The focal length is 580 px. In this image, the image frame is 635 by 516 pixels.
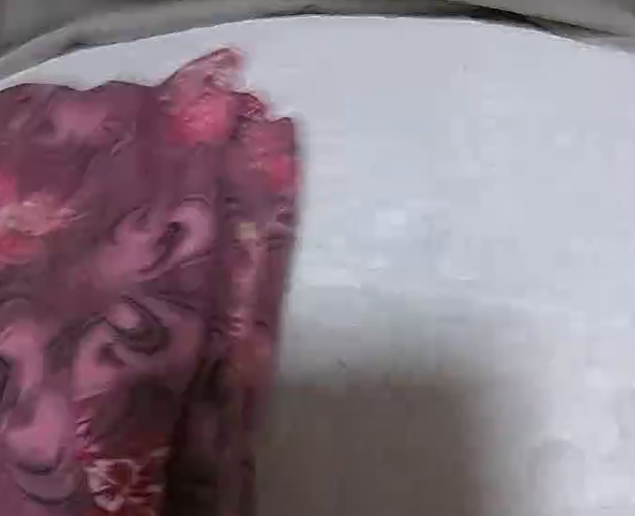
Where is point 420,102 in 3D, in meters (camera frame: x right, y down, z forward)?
(0.042, -0.066, 0.232)

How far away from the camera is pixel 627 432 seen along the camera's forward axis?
12.4 cm

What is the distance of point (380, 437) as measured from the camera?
0.126 meters

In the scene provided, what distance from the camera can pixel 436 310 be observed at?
153 millimetres

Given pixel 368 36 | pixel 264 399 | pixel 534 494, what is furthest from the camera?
pixel 368 36

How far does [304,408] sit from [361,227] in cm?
6.6

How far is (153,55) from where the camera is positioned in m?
0.307

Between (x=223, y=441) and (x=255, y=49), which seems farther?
(x=255, y=49)

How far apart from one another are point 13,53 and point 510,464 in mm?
408

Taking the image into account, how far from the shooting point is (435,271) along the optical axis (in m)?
0.164

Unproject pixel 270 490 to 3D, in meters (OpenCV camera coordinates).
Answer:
(-0.010, 0.051, 0.119)

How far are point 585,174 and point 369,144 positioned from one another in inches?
3.13

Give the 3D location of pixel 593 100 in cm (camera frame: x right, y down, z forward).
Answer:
(12.2, -7.9, 23.6)

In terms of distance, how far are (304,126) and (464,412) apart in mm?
133

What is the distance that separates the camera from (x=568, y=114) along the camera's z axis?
22.6 centimetres

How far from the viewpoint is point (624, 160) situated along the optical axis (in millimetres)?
203

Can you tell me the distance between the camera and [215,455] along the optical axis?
0.121 metres

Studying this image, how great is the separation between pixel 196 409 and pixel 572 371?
0.314 ft

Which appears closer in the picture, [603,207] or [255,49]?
[603,207]

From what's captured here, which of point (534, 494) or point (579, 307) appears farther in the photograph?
point (579, 307)

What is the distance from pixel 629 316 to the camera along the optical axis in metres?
0.149

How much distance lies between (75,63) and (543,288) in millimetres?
304

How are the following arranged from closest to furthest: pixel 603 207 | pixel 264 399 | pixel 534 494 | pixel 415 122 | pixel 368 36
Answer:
pixel 534 494 → pixel 264 399 → pixel 603 207 → pixel 415 122 → pixel 368 36
